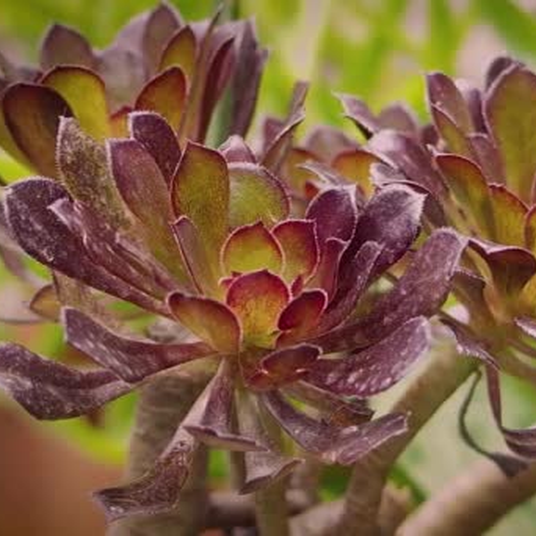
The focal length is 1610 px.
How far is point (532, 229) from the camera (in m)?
0.542
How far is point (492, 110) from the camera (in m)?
0.568
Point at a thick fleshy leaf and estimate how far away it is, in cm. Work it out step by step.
Location: (60, 240)
Edge pixels: (7, 190), (160, 311)
Size in pixels = sqrt((160 - 7)^2 + (311 - 190)^2) = 195 px
Real size ≈ 6.0 cm
Depth = focal length * real size / size in pixels = 1610 * 6.0 / 195 = 49.5 cm
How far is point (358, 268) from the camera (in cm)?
50.5
